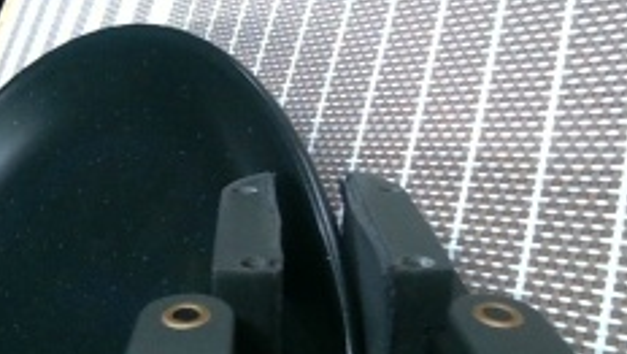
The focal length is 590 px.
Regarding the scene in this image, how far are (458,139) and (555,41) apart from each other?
0.023 m

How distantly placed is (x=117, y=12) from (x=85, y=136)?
0.183 ft

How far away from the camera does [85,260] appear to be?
17.5 centimetres

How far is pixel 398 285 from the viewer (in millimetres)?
74

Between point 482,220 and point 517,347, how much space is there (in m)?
0.040

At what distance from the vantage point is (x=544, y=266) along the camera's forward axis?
95 millimetres

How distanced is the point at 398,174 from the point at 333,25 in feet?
0.150

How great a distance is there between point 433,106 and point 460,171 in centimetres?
1.6

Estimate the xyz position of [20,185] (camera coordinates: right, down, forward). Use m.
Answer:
(-0.106, 0.003, 0.203)

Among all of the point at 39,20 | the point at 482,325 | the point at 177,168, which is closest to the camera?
the point at 482,325

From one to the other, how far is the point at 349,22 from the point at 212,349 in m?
0.097

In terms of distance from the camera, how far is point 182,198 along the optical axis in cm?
15.3

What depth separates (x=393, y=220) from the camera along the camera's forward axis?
0.085m

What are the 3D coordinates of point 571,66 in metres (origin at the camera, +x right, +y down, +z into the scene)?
(0.043, -0.019, 0.104)

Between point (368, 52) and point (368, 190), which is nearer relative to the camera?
point (368, 190)

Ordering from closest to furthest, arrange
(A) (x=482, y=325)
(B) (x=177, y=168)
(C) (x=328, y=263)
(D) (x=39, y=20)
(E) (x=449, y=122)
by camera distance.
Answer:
(A) (x=482, y=325) → (C) (x=328, y=263) → (E) (x=449, y=122) → (B) (x=177, y=168) → (D) (x=39, y=20)

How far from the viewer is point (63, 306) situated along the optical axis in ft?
0.574

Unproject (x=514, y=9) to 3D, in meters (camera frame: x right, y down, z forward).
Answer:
(0.037, -0.031, 0.115)

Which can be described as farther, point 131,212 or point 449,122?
point 131,212

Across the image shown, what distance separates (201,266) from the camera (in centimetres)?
13.4

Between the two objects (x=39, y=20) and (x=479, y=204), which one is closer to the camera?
(x=479, y=204)

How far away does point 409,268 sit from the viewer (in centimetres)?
7.4

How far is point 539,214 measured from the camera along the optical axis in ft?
0.324
